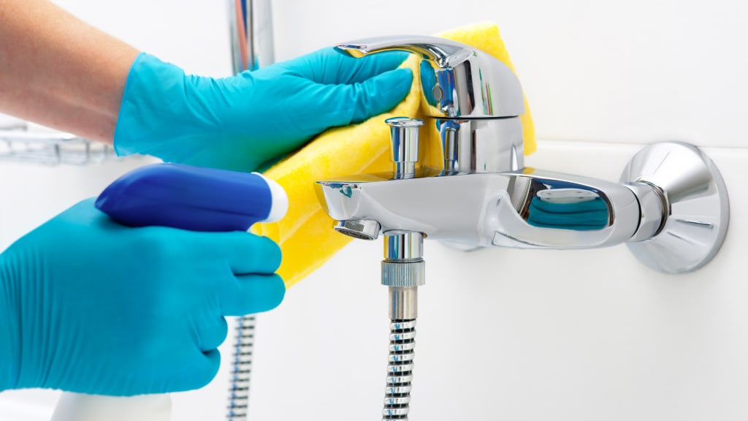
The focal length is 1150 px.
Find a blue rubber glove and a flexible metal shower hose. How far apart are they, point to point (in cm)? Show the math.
Blue rubber glove: pixel (251, 107), depth ≈ 73.4 cm
Flexible metal shower hose: pixel (242, 369), depth ≈ 80.2 cm
Offset across the image ≈ 17.7 cm
Depth offset = 80.2 - 73.4 = 6.8 cm
Straight-line distance = √(offset across the image² + depth offset²) = √(17.7² + 6.8²) = 19.0 cm
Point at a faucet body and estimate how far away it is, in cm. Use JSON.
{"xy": [516, 192], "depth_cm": 62.9}
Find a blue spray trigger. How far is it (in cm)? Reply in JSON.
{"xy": [193, 198], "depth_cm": 58.5}
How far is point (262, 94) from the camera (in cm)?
73.6
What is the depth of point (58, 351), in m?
0.590
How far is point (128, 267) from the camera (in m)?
0.583
